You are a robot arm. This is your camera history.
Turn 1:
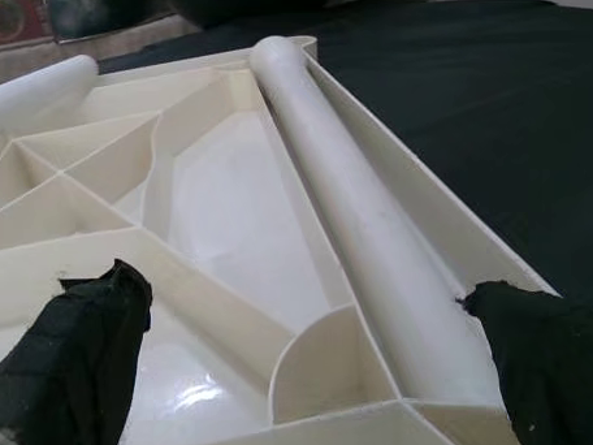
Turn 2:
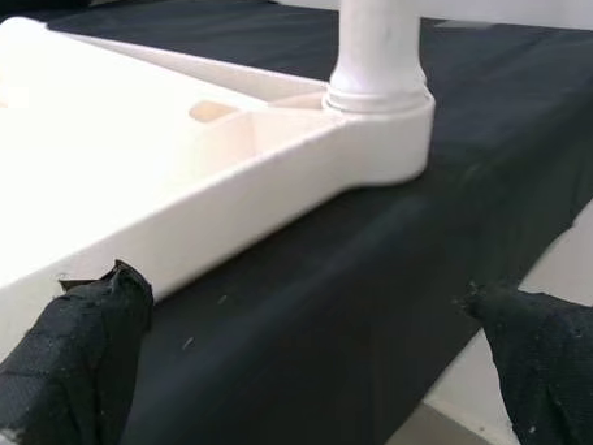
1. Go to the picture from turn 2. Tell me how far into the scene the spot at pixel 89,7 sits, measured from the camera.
around 92.6 centimetres
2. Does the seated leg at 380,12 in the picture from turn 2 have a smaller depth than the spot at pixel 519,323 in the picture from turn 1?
no
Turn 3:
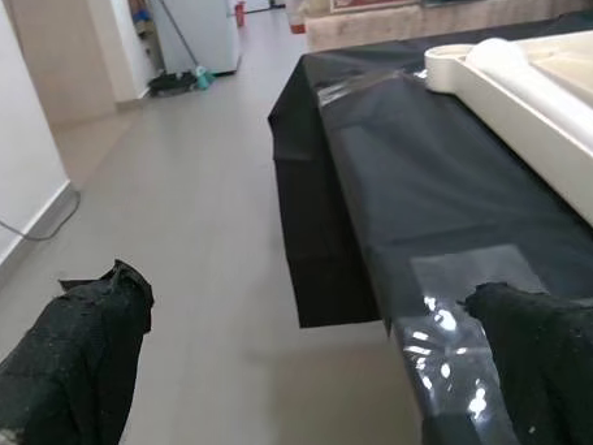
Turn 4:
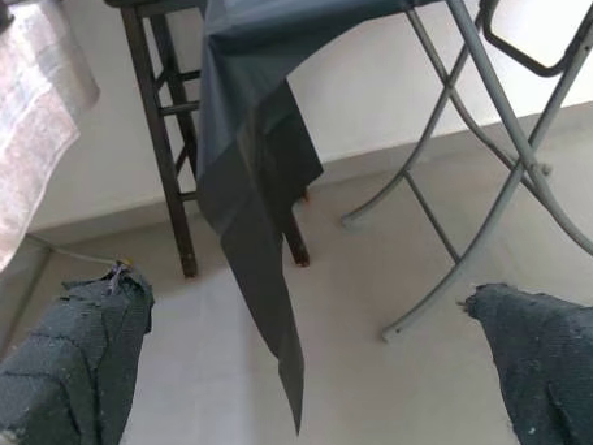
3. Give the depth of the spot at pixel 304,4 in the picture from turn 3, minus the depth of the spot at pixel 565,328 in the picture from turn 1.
103.9 centimetres
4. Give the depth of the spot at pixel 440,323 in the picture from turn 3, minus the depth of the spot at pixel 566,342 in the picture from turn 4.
15.5 centimetres
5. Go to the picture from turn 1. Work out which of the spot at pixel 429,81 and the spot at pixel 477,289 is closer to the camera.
the spot at pixel 477,289
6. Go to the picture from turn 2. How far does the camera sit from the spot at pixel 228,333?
around 17.8 centimetres
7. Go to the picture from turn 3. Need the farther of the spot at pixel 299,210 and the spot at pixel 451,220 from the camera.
the spot at pixel 299,210
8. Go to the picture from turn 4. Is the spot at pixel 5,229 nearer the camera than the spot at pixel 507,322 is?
no
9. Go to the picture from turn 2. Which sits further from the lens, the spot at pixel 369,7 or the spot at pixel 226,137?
the spot at pixel 226,137
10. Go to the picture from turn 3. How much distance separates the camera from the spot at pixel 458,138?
around 39.0 centimetres
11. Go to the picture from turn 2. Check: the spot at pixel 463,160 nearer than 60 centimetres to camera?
yes
